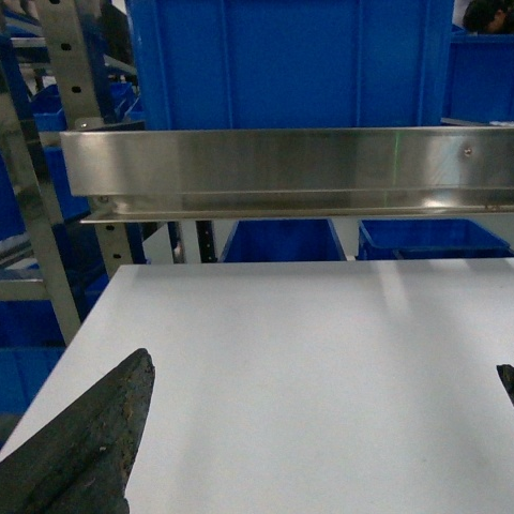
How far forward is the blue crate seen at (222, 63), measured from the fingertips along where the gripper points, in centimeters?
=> 41.0 centimeters
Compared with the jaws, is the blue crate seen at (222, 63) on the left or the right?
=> left
